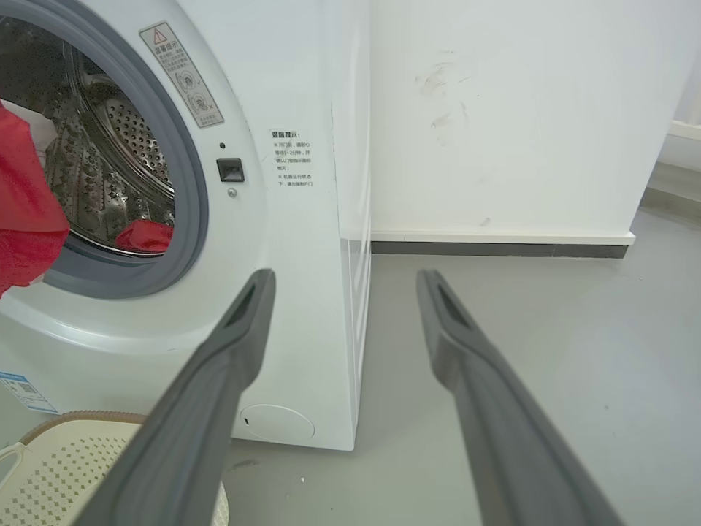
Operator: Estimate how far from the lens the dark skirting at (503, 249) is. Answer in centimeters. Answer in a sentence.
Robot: The scene depth at the dark skirting at (503, 249) is 101.3 centimeters.
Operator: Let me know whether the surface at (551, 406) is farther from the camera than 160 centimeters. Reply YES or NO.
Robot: NO.
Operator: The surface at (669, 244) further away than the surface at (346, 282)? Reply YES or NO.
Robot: YES.
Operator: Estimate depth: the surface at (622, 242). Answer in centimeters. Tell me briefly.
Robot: The scene depth at the surface at (622, 242) is 94.5 centimeters.
